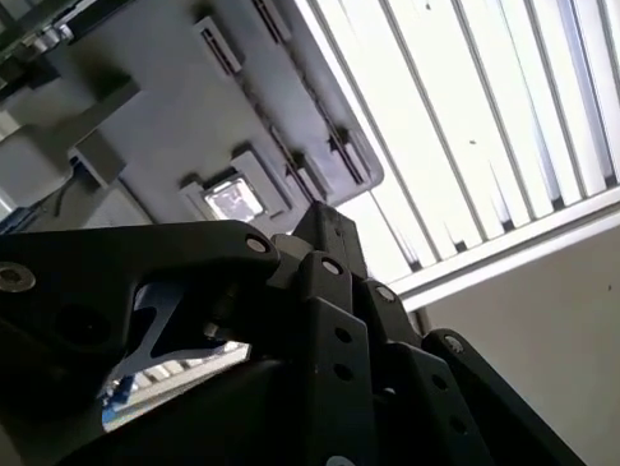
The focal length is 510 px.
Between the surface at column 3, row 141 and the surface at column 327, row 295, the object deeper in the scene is the surface at column 3, row 141.
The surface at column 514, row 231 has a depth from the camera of 40.3 cm.
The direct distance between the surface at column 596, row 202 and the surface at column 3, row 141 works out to 39.5 cm.
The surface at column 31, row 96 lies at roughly 34.4 cm from the camera.
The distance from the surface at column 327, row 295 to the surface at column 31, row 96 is 32.5 cm.
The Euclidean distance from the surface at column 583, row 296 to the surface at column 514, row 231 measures 11.1 cm.
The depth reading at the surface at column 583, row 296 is 45.0 cm.
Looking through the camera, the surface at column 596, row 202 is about 39.0 cm away.
